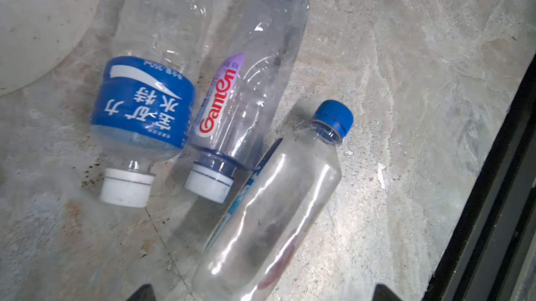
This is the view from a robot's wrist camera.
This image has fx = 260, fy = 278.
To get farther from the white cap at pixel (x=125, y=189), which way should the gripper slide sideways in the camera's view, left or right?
right
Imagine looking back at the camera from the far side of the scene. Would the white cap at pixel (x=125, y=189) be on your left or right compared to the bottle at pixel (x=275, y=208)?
right
